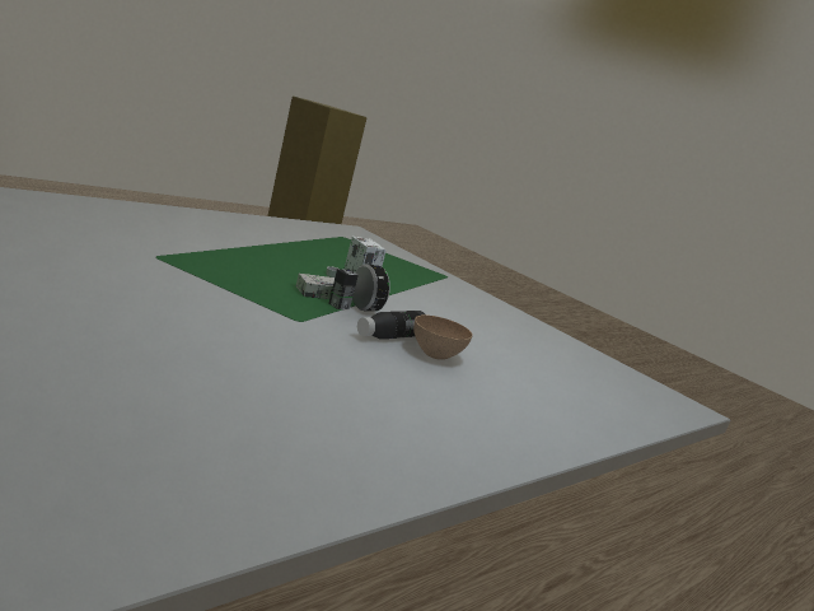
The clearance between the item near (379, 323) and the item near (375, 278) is 52 millimeters.
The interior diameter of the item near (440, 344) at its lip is 95 millimeters.
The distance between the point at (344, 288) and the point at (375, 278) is 59 millimeters.
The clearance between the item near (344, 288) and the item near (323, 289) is 15 millimeters.
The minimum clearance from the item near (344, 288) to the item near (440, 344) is 148 millimeters.
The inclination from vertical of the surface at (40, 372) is 90 deg.
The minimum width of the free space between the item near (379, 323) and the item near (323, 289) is 137 millimeters.
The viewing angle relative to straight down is 74 deg.
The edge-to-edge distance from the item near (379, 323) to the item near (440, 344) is 8 millimeters.
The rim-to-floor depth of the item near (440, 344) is 47 millimeters.
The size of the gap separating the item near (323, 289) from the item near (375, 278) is 14 millimeters.
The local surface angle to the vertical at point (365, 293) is 0 deg.
